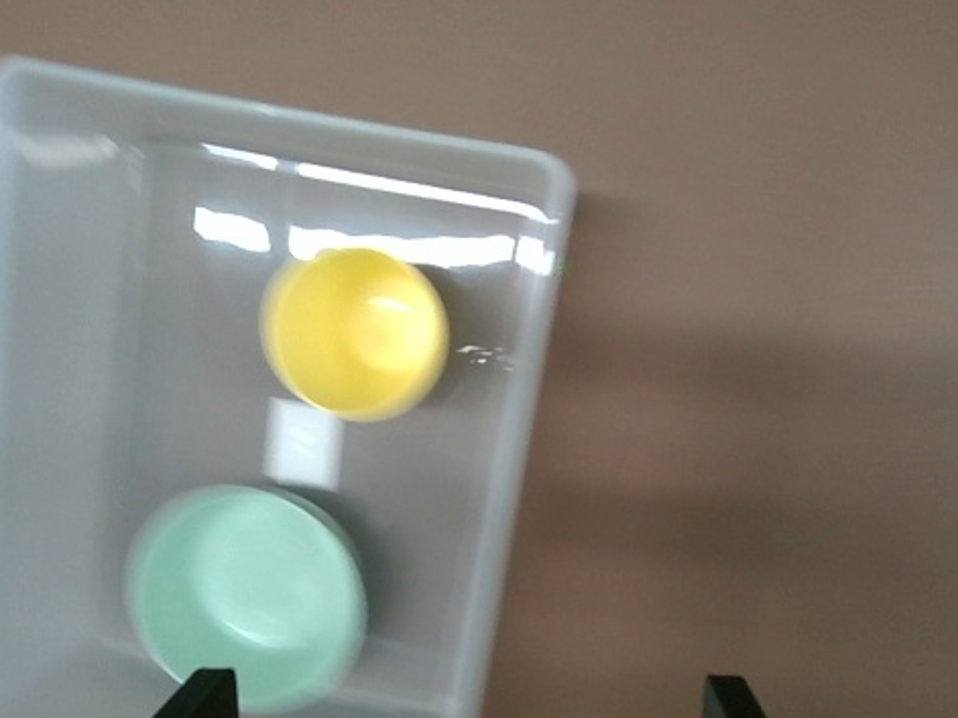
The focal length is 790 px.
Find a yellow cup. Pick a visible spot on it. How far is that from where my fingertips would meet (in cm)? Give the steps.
Where the fingertips would meet: pixel (473, 717), depth ≈ 16.4 cm
Yellow cup: pixel (350, 320), depth ≈ 41.6 cm
Ahead = object depth - fingertip depth = 41.6 - 16.4 = 25.2 cm
Right of the fingertips ≈ -8.1 cm
Down from the fingertips ≈ -11.5 cm
Straight-line distance = √(ahead² + right² + down²) = √(25.2² + (-8.1)² + (-11.5)²) = 28.9 cm
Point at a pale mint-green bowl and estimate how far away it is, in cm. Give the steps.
Location: (243, 574)
Edges: (127, 599), (365, 599)
Size in the image = 365 - 127 = 238 px
Real size ≈ 13.0 cm
Depth = focal length · real size / size in the image = 790 · 13.0 / 238 = 43.2 cm
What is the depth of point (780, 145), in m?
0.409
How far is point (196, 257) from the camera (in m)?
0.430
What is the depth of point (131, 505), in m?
0.454
